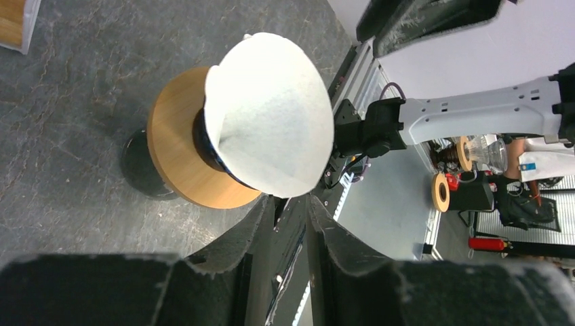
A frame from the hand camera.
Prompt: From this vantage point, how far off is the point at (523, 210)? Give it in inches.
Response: It's roughly 134.9 inches from the lens.

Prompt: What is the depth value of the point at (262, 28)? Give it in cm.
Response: Its depth is about 48.8 centimeters.

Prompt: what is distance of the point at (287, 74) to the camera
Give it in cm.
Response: 21.9 centimeters, roughly.

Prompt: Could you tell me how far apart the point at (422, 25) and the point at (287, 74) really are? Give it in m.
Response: Best guess: 0.096 meters.

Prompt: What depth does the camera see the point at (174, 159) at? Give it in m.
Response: Roughly 0.213 meters from the viewpoint.

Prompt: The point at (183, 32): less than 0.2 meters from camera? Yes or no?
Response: No.

